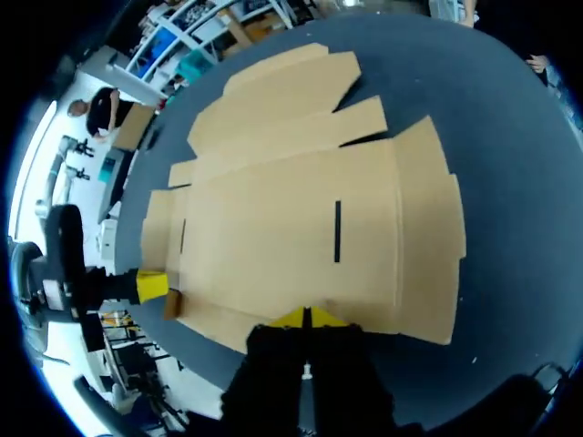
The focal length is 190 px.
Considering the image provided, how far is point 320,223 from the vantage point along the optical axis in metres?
0.138

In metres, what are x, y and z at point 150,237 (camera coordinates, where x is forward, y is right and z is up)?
(0.207, -0.220, -0.004)

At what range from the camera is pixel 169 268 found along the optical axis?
20.7 cm

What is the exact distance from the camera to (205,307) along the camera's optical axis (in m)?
0.169

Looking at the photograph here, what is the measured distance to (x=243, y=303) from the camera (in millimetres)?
153

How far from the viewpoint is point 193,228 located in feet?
0.649

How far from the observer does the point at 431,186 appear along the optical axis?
0.090m

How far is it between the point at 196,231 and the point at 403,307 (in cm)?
21.4

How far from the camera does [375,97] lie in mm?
116

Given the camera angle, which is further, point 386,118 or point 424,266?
point 386,118

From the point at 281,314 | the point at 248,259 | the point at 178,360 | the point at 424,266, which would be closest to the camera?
the point at 424,266

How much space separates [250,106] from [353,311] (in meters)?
0.252

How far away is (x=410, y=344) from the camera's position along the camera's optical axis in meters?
0.099

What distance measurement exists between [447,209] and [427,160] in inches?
1.33

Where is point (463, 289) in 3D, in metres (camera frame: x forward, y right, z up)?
(0.091, 0.106, -0.037)

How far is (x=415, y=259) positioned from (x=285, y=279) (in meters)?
0.093

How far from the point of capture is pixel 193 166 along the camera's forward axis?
21.9cm

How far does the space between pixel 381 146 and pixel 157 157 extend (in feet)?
1.517

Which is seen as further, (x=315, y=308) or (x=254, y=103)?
(x=254, y=103)

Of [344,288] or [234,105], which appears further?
[234,105]

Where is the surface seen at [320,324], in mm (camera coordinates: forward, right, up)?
(82, 7, -42)

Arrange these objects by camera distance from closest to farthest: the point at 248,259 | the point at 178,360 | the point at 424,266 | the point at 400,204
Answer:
1. the point at 424,266
2. the point at 400,204
3. the point at 248,259
4. the point at 178,360

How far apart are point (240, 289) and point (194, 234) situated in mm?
95
